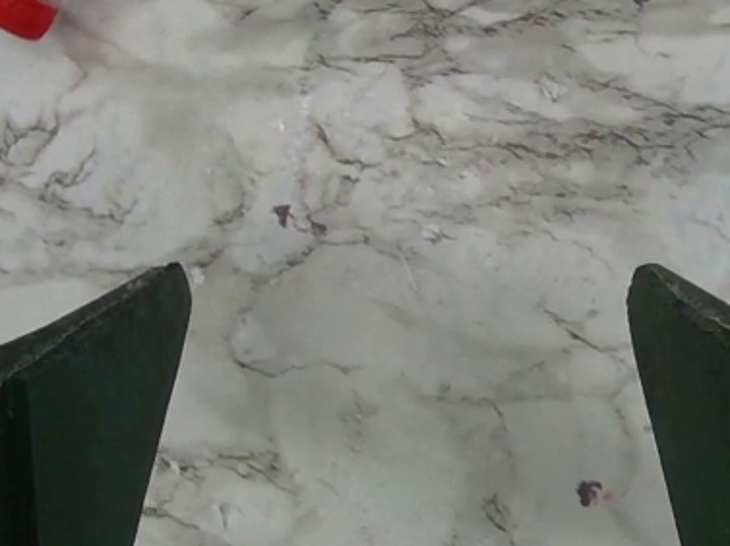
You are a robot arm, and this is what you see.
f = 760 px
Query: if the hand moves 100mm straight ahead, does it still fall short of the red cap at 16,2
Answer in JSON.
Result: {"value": true}
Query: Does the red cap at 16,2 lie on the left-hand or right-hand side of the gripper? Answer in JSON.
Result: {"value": "left"}
